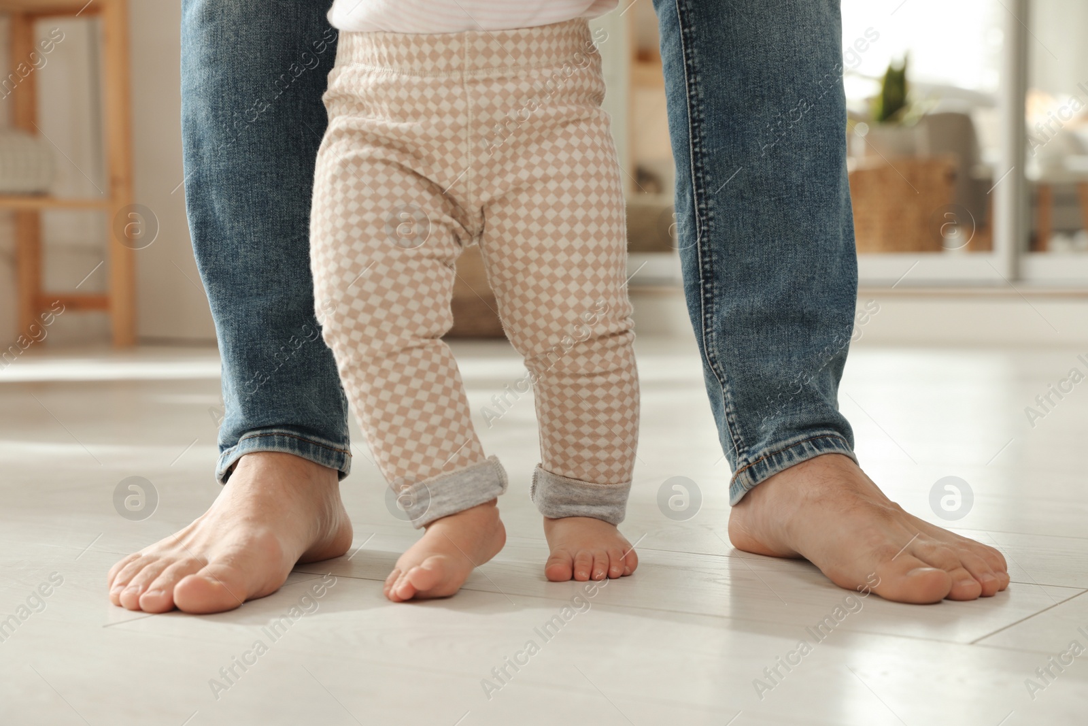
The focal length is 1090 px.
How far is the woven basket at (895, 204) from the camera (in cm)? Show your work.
Edge pixels: (851, 203), (953, 203)
Actual span ≈ 29.0 cm
Apparent span = 953 − 851 = 102 px
Depth = focal length × actual span ÷ apparent span = 1090 × 29.0 ÷ 102 = 309.9 cm
